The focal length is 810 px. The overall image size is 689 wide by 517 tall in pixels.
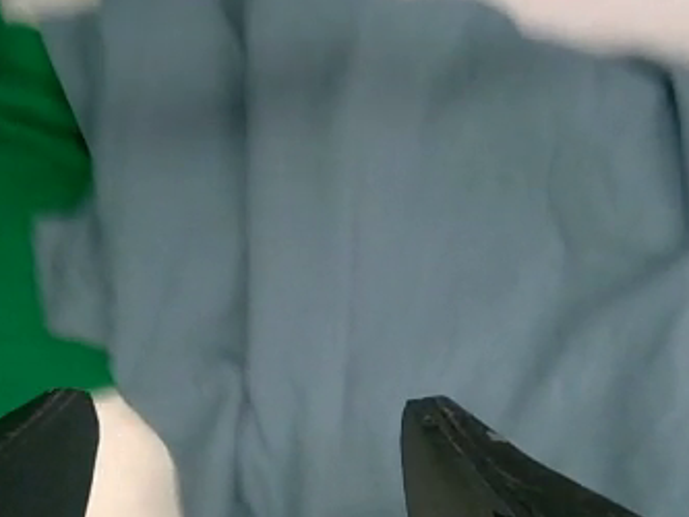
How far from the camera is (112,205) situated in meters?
0.370

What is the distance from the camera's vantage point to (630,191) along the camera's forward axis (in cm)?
39.8

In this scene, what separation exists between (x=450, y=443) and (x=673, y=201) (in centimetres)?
31.8

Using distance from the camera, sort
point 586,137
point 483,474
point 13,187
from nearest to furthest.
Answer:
point 483,474, point 13,187, point 586,137

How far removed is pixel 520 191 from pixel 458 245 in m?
0.040

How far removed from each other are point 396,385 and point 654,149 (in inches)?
6.53

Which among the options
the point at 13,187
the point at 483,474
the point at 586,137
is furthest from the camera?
the point at 586,137

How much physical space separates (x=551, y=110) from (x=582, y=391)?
13.9cm

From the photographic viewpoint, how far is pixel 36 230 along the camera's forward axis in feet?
1.224

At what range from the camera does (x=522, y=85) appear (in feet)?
1.345

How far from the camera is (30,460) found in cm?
10.7

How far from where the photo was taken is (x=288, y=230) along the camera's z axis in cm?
37.2

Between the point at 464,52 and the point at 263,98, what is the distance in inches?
4.33

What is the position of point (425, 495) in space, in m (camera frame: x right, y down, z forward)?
(0.013, 0.039, 0.130)

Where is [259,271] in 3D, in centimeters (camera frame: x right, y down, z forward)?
(-3.9, 0.6, 36.7)

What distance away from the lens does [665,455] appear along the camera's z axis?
409mm

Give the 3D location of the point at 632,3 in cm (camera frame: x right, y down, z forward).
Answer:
(16.2, -14.4, 48.2)

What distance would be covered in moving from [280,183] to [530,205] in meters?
0.124

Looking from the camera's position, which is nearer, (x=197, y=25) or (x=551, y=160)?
(x=197, y=25)

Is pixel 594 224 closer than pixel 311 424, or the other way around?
pixel 311 424

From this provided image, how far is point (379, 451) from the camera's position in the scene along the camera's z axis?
409 mm

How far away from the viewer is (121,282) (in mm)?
369

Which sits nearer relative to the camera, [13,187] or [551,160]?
[13,187]
